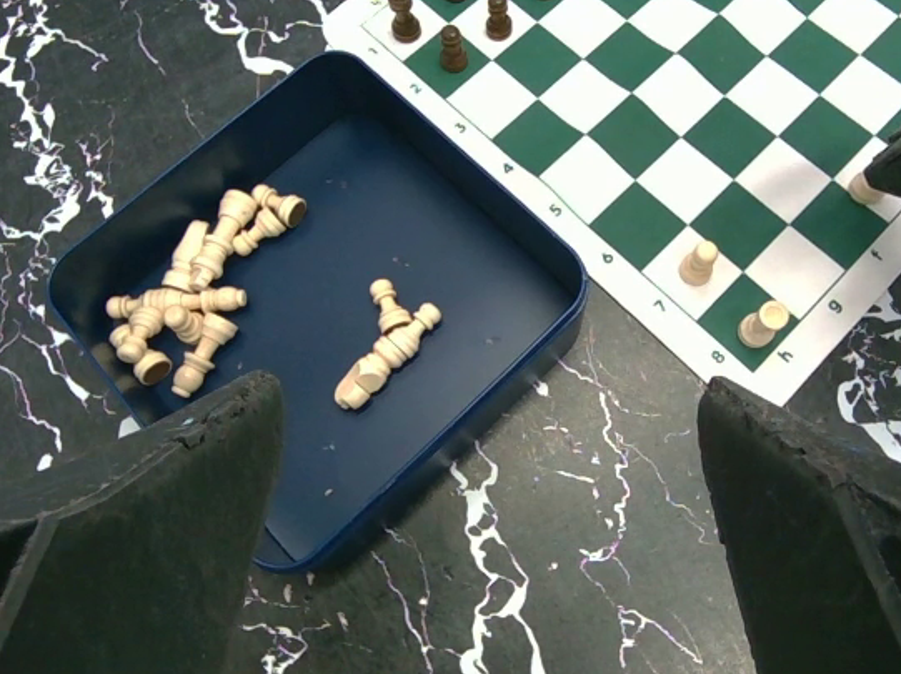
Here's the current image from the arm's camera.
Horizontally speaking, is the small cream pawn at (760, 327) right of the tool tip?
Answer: Yep.
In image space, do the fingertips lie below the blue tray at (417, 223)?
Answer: Yep.
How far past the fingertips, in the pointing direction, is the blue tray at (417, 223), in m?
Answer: 0.194 m.
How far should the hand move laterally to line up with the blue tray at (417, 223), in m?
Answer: 0.041 m left.
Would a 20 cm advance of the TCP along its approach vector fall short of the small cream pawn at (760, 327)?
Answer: Nope.
